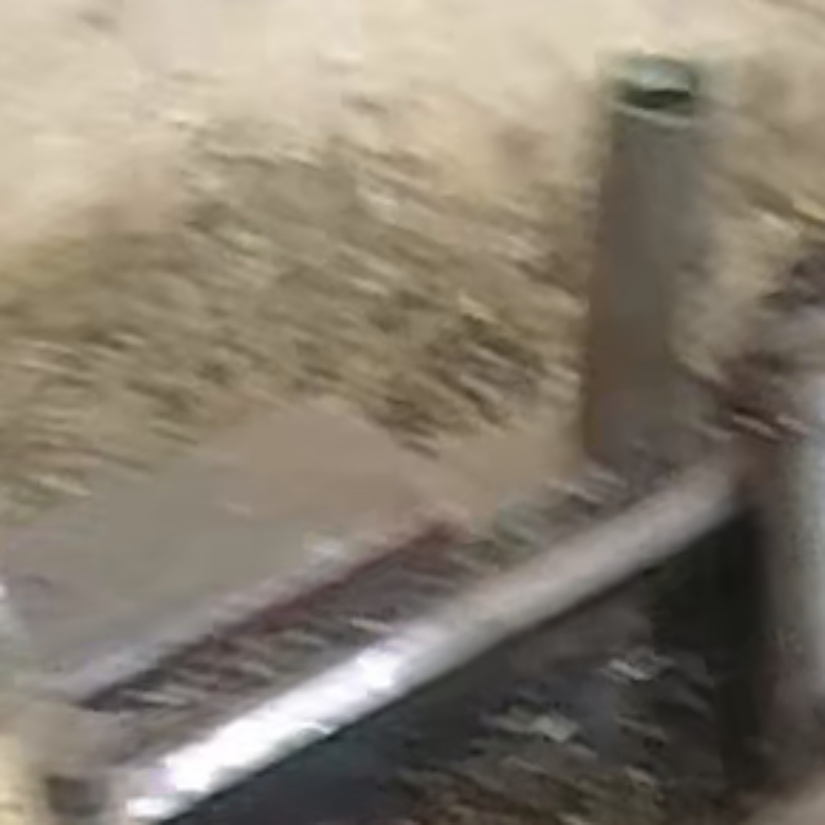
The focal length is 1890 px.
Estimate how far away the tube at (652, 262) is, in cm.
74.2
